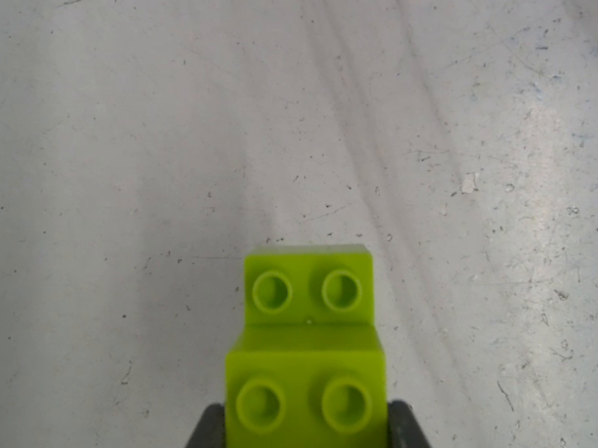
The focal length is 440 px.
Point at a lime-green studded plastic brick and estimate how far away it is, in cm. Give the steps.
Location: (306, 368)
Endpoints: (226, 404), (385, 403)
Size in the image = sqrt((385 - 226)^2 + (404 - 403)^2) = 159 px
True size: about 3.0 cm
Depth = focal length * true size / size in the image = 440 * 3.0 / 159 = 8.3 cm
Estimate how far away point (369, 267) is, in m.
0.10
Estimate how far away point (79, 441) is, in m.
0.18
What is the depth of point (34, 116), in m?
0.18
